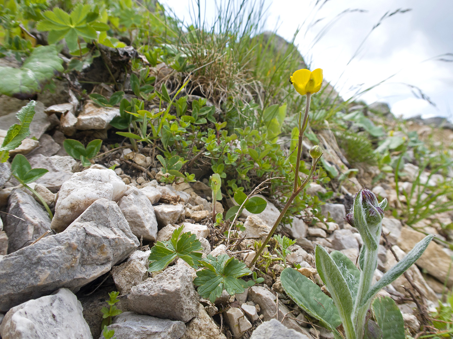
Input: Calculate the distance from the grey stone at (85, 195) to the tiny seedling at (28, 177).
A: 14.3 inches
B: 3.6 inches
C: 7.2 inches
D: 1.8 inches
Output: D
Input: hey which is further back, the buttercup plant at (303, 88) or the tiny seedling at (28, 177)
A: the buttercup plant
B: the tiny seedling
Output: B
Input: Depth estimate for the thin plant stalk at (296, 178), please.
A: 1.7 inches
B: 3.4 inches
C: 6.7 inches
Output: C
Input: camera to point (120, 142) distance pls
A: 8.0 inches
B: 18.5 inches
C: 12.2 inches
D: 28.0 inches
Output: C
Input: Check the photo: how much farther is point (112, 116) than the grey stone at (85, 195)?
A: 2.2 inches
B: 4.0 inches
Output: B
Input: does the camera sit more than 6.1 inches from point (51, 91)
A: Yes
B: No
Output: A
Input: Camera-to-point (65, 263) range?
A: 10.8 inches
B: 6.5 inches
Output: B
